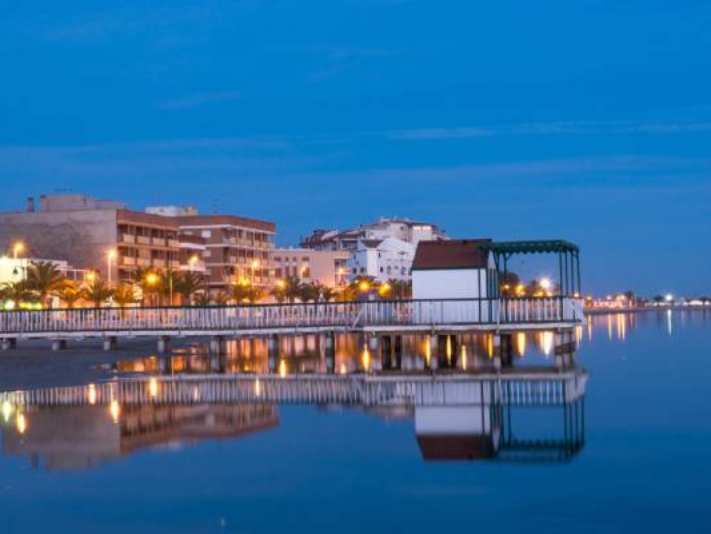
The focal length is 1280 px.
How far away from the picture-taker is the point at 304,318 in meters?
53.1

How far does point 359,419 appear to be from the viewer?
27.7 metres

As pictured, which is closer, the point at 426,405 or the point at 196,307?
the point at 426,405

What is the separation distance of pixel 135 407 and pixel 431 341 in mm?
32526

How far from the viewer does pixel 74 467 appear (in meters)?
20.1

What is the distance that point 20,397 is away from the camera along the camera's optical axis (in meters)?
33.4

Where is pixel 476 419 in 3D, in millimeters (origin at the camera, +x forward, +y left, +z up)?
(27380, -2600, -3271)

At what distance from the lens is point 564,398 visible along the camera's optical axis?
32790mm

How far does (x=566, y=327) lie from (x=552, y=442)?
24036 mm

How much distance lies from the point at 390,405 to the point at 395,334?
20.2m

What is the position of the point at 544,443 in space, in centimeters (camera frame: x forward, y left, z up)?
(2345, -348, -324)

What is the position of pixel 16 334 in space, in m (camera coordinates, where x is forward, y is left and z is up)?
(56.16, 14.85, -2.95)

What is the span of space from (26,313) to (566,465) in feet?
131

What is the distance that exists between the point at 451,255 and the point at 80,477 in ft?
104

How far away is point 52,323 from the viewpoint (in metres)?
56.2

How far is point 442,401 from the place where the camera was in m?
31.8

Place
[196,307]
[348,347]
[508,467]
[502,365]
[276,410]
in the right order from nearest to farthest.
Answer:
[508,467] < [276,410] < [502,365] < [196,307] < [348,347]

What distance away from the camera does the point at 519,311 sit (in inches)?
1884

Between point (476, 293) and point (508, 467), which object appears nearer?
point (508, 467)

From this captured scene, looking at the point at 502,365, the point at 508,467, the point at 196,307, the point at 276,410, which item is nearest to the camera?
the point at 508,467

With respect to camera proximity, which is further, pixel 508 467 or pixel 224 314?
pixel 224 314

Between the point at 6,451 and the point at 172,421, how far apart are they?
5431 mm

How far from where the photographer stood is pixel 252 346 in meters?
69.8
